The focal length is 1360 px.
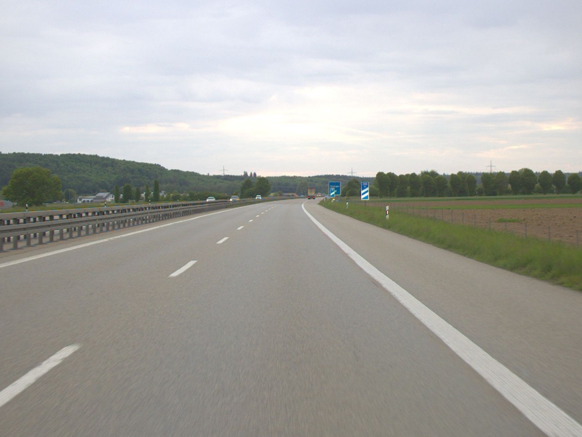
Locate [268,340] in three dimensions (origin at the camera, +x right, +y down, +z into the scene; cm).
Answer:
(-23, 127, 1424)

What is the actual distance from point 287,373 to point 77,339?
3231 mm

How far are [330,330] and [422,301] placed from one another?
426cm

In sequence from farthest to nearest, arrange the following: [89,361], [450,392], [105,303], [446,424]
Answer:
1. [105,303]
2. [89,361]
3. [450,392]
4. [446,424]

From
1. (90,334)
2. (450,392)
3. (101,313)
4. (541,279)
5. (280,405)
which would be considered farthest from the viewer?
(541,279)

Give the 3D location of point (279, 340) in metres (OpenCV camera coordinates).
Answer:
(-0.13, 1.27, 14.25)

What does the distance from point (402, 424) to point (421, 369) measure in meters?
2.93

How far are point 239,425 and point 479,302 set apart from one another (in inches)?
430

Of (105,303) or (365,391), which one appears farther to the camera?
(105,303)

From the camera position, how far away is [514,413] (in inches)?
379

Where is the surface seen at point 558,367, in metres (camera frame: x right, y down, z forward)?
(2.42, 1.33, 12.25)

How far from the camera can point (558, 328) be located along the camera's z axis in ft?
51.7

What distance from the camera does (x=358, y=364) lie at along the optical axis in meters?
12.2

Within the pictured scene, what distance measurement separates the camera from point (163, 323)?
52.5 ft

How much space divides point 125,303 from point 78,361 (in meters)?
6.58

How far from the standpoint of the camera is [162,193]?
73607mm

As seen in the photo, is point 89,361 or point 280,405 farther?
point 89,361

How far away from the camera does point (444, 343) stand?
1401 cm

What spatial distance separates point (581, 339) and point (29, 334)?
5.94 metres

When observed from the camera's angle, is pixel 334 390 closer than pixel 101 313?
Yes

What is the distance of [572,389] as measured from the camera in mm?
10814

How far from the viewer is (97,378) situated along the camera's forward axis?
11.2 metres

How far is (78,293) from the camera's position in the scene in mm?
20419
